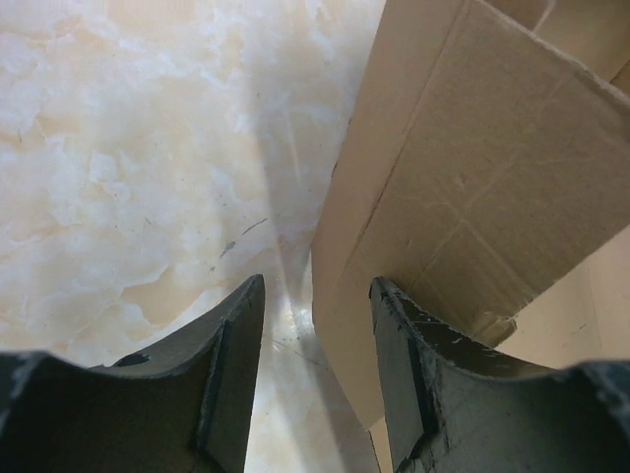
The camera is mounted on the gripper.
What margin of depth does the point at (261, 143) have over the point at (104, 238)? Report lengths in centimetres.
4.7
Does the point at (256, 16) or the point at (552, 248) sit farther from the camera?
point at (256, 16)
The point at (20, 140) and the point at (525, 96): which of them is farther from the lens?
point at (20, 140)
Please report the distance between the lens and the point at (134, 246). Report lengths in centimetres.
21.4
